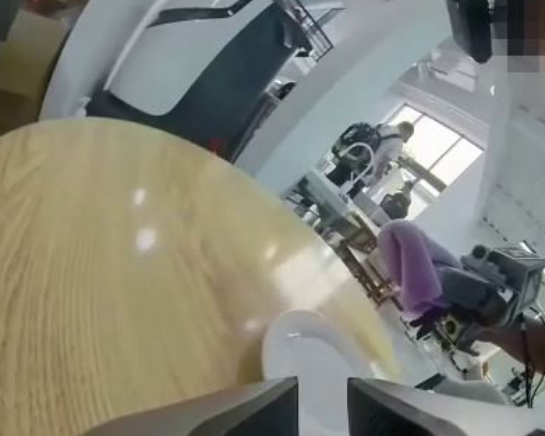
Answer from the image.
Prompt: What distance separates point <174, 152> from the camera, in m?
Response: About 0.332 metres.

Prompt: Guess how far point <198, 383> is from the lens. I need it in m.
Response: 0.096 metres or so.

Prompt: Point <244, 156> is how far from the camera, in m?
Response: Depth: 0.968 metres.

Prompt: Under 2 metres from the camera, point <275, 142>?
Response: Yes.

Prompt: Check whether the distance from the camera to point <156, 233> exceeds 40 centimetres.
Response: No.

